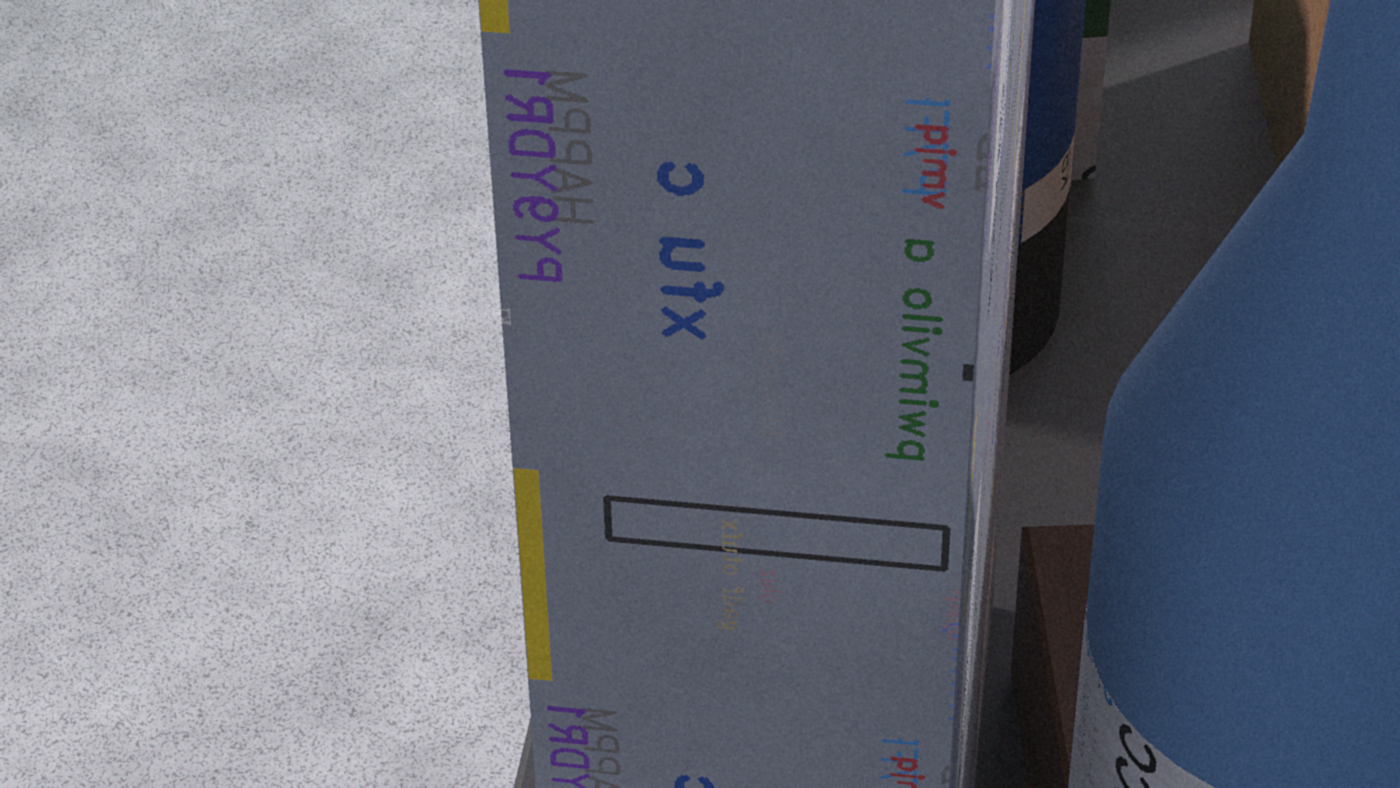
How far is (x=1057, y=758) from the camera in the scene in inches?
22.71

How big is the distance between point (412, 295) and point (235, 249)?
0.420ft

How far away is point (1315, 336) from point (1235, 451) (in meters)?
0.020

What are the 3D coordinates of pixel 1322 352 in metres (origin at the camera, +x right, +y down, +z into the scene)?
(0.080, -0.005, 0.388)

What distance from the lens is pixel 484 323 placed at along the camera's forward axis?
6.186 feet

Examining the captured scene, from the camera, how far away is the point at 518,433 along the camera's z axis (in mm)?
386

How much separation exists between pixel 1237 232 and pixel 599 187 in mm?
97

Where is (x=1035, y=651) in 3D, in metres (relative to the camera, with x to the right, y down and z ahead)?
(0.067, 0.052, 0.605)

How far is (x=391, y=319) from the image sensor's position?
74.40 inches

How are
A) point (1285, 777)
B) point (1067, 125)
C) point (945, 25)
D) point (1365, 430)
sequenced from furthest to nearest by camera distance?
1. point (1067, 125)
2. point (1285, 777)
3. point (1365, 430)
4. point (945, 25)

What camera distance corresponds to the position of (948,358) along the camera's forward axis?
36.8 cm

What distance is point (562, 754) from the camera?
1.395 feet

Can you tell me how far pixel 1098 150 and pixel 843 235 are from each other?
1.468 ft

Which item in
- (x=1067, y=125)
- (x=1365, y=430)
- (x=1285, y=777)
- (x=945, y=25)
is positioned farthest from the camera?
(x=1067, y=125)

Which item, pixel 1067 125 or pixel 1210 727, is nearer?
pixel 1210 727

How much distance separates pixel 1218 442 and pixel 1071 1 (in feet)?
0.930

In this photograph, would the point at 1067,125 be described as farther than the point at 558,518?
Yes

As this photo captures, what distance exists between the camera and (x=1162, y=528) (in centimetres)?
40.9

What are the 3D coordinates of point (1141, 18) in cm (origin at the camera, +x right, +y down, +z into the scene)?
(12.3, -10.5, 84.2)

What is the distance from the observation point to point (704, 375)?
37.5cm

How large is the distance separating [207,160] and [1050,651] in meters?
1.498

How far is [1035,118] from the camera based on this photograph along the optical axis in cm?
67.8
